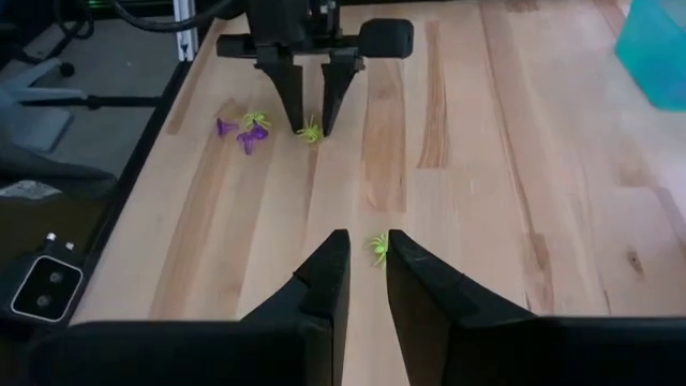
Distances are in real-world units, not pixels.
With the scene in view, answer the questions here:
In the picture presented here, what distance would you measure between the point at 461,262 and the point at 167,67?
2042mm

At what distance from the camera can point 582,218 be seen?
0.284 meters

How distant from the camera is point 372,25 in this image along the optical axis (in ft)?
0.975

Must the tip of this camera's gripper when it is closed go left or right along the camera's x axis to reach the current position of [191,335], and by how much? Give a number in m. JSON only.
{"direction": "left", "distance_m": 0.025}

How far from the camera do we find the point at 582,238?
27.5cm

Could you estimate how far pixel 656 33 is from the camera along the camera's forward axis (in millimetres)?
324

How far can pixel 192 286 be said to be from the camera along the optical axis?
0.288m

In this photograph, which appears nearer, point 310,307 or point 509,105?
point 310,307

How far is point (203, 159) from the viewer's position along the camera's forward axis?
362mm

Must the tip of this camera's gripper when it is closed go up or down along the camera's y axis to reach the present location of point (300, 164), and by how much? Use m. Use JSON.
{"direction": "up", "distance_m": 0.045}

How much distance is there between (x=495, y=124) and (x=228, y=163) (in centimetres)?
27.2

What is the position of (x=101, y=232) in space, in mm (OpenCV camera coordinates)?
(-226, 38, 325)

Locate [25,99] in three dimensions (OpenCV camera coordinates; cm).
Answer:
(-156.4, -45.7, 170.7)

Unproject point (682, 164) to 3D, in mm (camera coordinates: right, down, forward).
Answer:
(298, -23, 300)

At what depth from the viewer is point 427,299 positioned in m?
0.071

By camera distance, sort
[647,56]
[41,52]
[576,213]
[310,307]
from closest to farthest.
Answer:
1. [310,307]
2. [576,213]
3. [647,56]
4. [41,52]

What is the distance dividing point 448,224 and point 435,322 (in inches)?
9.35

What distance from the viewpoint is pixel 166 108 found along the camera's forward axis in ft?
1.348

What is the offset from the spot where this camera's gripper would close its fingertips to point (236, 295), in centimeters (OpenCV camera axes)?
(-9.5, 6.5, 17.1)

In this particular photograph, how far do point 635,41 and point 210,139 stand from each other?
0.451m

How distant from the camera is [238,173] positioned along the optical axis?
0.347 metres

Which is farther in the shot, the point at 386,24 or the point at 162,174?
the point at 162,174

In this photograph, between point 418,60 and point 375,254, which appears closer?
point 375,254

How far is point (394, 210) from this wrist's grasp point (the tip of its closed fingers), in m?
0.201

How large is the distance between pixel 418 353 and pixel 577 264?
0.250 meters

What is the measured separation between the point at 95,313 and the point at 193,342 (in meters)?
0.324

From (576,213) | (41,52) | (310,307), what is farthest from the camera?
(41,52)
